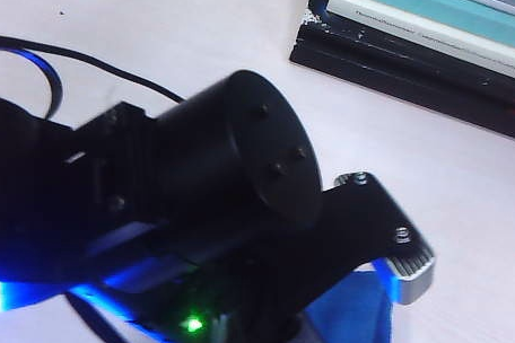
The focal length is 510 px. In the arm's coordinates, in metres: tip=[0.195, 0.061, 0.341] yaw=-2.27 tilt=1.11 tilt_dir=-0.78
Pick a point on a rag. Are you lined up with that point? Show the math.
Rag: at (356, 326)
Where the gripper would land if it went straight down: below the image
Gap right in the image ≈ 0.114 m
Gap up in the image ≈ 0.049 m
Image right, in the arm's axes = (cos(yaw), sin(yaw)) = (cos(-2.27), sin(-2.27)) = (-0.644, -0.765)
Image up, in the arm's axes = (-sin(yaw), cos(yaw)) = (0.765, -0.644)
Move = gap right × image right + gap up × image up = 0.114 × (-0.644, -0.765) + 0.049 × (0.765, -0.644) = (-0.036, -0.119) m
Target = tip + move = (0.195, 0.061) + (-0.036, -0.119) = (0.159, -0.058) m
Length of the move = √((-0.036)² + (-0.119)²) = 0.124 m
Lined up (within 0.02 m)? 0.124 ≥ 0.02, so no
